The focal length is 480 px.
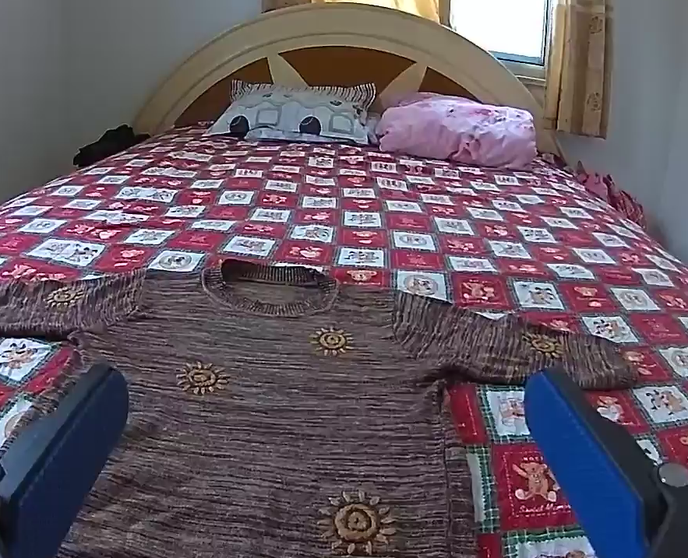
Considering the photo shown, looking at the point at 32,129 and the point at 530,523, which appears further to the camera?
the point at 32,129

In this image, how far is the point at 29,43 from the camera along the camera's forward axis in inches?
65.59

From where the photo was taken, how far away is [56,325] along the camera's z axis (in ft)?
1.678

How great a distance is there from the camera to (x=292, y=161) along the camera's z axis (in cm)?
140.2

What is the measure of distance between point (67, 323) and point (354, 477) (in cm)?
41.4

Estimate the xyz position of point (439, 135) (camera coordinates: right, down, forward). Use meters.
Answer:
(0.328, -0.486, 1.557)

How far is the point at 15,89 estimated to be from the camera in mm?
1642

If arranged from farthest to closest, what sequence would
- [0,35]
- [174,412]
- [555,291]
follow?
[0,35], [555,291], [174,412]

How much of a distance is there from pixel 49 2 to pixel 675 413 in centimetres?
267.4

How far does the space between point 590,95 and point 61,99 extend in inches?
100.58

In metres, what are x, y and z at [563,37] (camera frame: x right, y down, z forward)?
(0.944, -0.991, 1.677)

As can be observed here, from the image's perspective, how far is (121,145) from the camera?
189.5cm

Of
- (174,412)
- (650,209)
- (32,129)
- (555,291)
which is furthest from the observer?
(650,209)

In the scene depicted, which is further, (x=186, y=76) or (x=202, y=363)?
(x=186, y=76)

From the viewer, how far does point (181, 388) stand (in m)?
0.462

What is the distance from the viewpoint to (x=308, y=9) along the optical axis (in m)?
1.755

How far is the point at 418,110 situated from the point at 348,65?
43.2cm

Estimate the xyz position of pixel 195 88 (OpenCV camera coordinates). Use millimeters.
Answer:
(-662, -840, 1931)

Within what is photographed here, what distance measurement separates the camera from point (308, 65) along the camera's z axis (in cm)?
186.1

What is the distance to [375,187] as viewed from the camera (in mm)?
1212

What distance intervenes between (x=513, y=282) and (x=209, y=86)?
1.693 m

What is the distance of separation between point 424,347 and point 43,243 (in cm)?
67.8
